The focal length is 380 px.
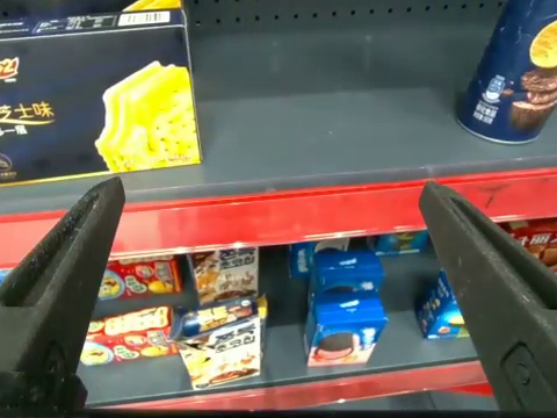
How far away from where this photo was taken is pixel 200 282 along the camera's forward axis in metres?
0.583

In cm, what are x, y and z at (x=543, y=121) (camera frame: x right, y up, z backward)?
(20.9, 6.9, -32.5)

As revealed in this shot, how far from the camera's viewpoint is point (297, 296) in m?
0.667

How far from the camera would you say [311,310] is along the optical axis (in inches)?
21.25

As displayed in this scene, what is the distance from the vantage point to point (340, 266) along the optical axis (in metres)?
0.567

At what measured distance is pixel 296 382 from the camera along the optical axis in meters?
0.575

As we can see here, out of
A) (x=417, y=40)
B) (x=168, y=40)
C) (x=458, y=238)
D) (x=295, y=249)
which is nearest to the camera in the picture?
(x=458, y=238)

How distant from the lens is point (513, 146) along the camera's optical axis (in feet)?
1.090

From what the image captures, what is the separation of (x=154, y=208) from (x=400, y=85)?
27.5 cm

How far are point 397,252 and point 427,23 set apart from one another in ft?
1.280

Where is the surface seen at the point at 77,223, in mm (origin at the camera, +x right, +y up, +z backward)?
(-54, -4, -97)

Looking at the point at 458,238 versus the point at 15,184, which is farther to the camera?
the point at 15,184

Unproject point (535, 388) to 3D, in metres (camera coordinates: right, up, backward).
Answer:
(0.051, -0.036, -0.080)

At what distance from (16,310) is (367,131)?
304mm

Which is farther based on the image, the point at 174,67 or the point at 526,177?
the point at 526,177

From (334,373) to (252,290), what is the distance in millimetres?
180

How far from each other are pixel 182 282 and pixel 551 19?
584 mm

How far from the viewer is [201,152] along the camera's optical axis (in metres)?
0.283

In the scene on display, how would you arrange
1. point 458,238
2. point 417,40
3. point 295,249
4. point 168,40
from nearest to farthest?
point 458,238
point 168,40
point 417,40
point 295,249

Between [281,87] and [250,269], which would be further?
[250,269]

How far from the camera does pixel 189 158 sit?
0.931 ft

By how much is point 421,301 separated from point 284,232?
0.487 meters

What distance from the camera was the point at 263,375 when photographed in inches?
22.56
